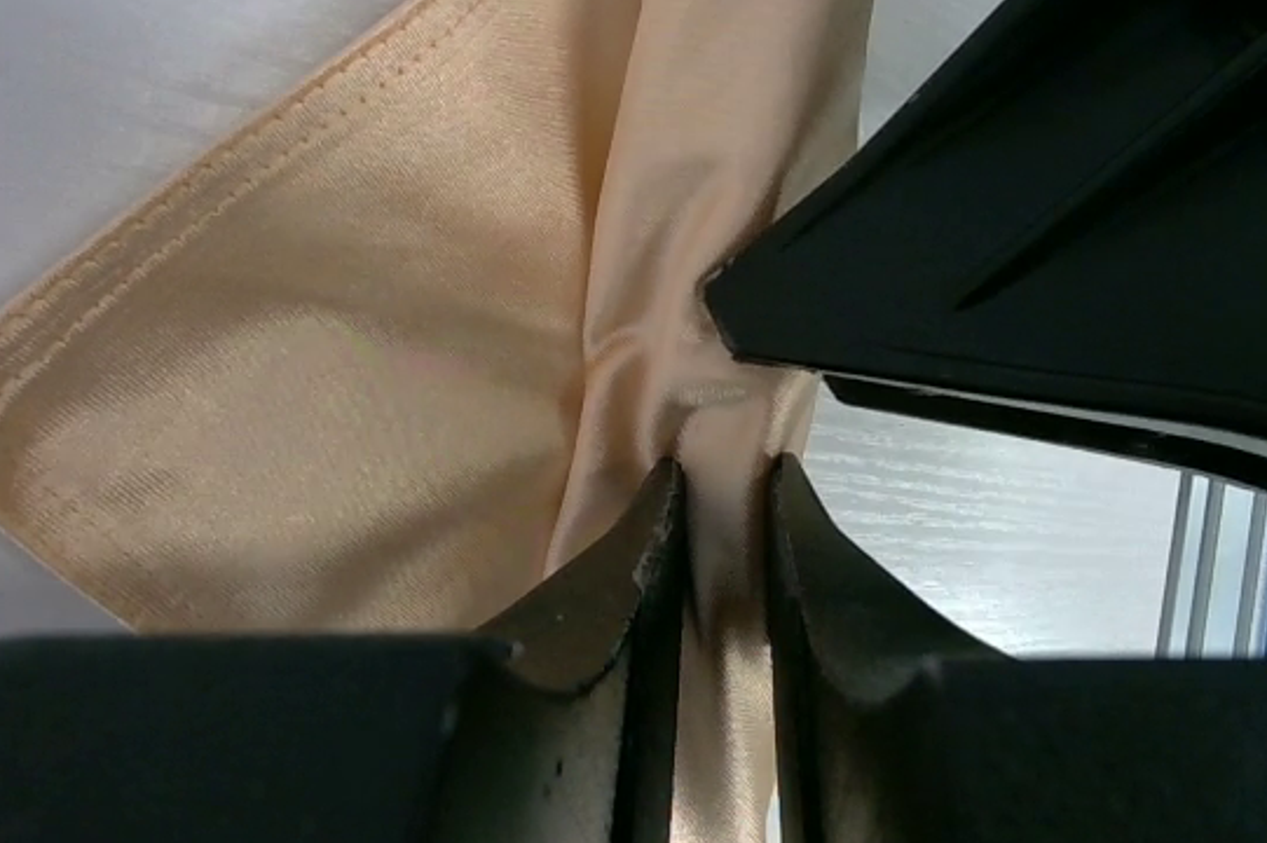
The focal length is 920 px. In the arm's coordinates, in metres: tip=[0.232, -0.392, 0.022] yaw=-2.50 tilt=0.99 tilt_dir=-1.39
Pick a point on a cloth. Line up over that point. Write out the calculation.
Cloth: at (392, 350)
Going straight down, the gripper lands at: (719, 474)
Error right in the image ≈ -0.047 m
Error up in the image ≈ 0.020 m
Image right, in the arm's axes = (cos(yaw), sin(yaw)) = (cos(-2.50), sin(-2.50)) = (-0.801, -0.598)
Image up, in the arm's axes = (-sin(yaw), cos(yaw)) = (0.598, -0.801)
Move = error right × image right + error up × image up = -0.047 × (-0.801, -0.598) + 0.020 × (0.598, -0.801) = (0.050, 0.012) m
Target = tip + move = (0.232, -0.392) + (0.050, 0.012) = (0.282, -0.380) m
Distance to move = √(0.050² + 0.012²) = 0.051 m
Lined up already (within 0.02 m)? 0.051 ≥ 0.02, so no
